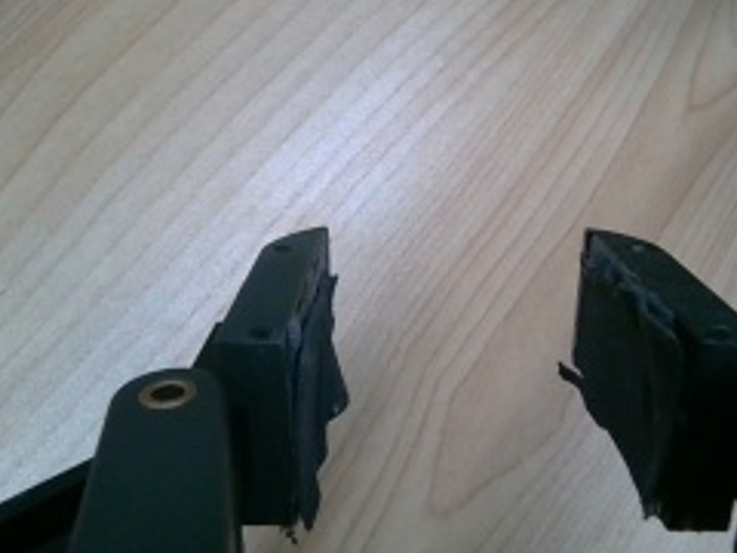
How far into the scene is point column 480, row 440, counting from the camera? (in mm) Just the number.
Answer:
138
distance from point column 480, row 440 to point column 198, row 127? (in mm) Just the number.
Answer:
94
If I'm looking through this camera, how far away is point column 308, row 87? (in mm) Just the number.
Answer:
162
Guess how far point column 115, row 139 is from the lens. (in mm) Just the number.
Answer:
150
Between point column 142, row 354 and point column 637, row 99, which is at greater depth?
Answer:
point column 637, row 99
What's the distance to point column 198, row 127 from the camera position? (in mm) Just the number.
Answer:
154
